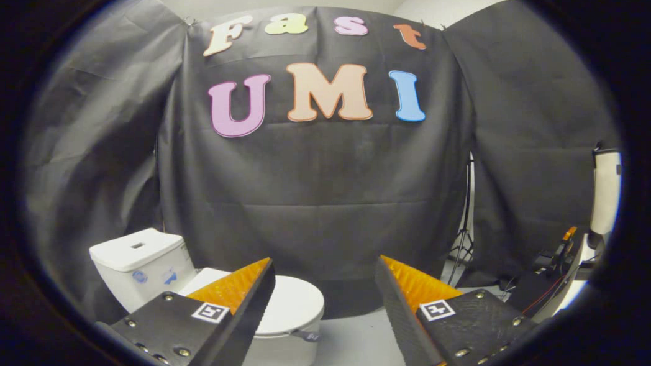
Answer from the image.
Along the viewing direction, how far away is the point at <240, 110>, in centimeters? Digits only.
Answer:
79.4
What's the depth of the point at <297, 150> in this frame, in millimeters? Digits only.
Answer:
813
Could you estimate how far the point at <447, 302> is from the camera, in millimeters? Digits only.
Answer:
67
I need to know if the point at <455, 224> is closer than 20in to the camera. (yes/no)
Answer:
No
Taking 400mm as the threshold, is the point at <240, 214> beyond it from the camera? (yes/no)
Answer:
Yes
